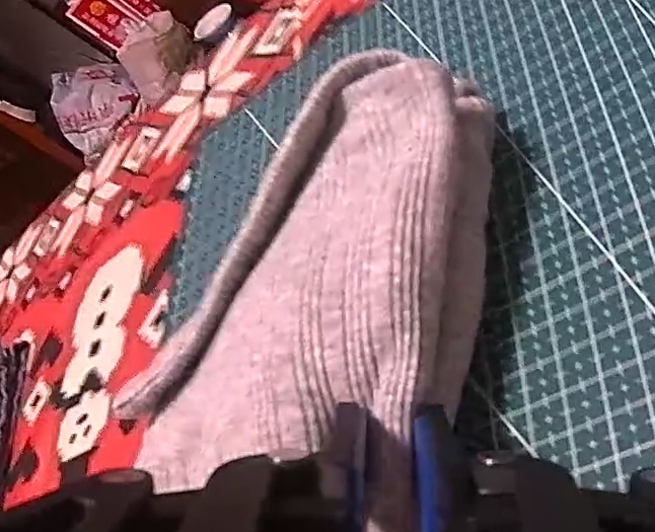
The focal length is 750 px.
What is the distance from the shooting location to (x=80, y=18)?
1948mm

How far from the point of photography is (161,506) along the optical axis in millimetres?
82

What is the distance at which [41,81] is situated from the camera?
2.172 meters

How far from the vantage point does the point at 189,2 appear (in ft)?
6.026
